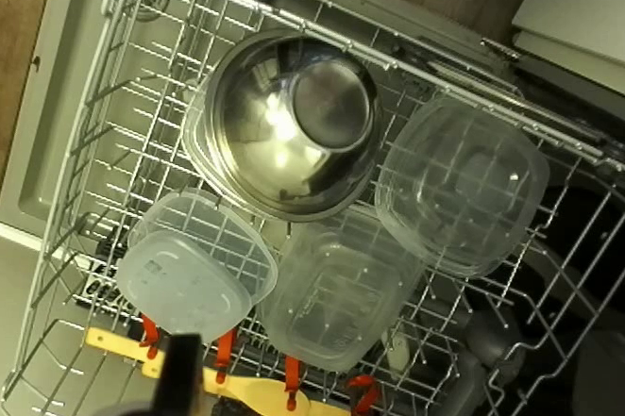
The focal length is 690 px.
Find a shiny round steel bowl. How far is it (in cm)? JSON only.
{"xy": [289, 131], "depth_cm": 64.1}
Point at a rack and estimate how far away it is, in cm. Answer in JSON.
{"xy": [566, 265], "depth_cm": 75.6}
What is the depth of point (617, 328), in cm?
64.7
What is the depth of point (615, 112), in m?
0.691
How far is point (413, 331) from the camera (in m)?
0.867
